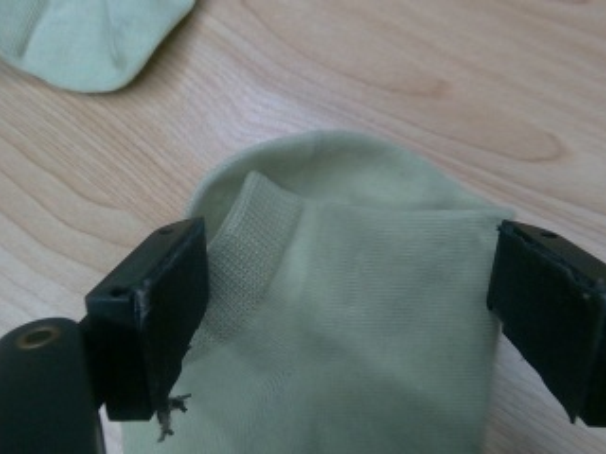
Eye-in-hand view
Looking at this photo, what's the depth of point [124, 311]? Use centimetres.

6.2 centimetres

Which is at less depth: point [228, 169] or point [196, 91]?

point [228, 169]

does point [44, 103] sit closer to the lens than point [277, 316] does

no

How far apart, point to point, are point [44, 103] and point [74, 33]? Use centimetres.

2.7 centimetres

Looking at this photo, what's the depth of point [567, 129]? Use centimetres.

13.1 centimetres

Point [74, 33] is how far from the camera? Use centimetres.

14.6 centimetres

